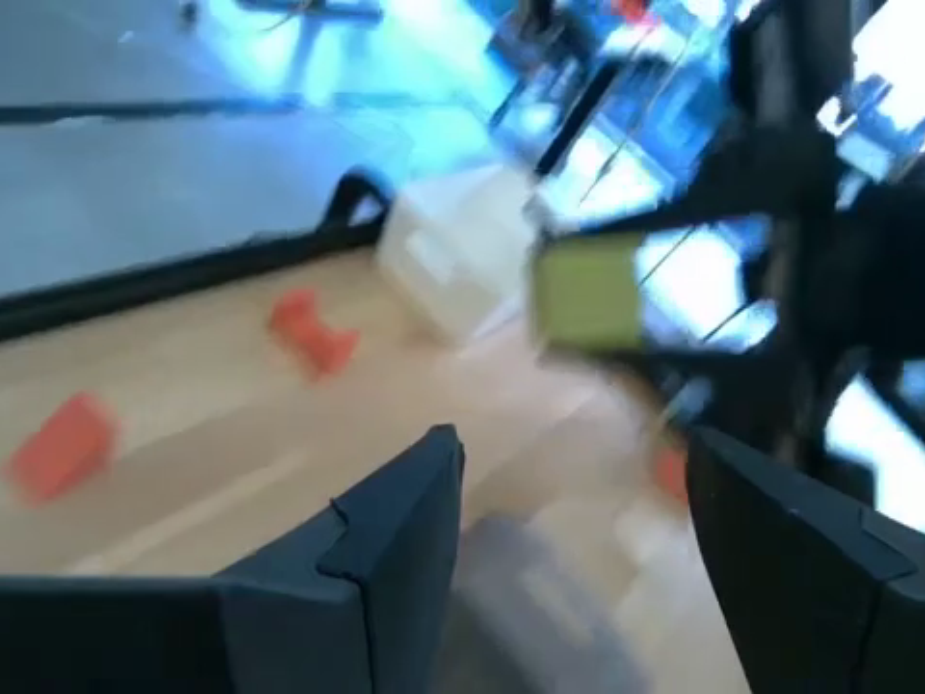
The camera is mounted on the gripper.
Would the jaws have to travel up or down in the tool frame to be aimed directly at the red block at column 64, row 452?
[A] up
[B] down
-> B
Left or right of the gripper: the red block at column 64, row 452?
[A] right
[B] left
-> B
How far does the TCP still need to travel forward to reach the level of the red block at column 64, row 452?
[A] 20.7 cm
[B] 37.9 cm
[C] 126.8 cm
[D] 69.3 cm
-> A
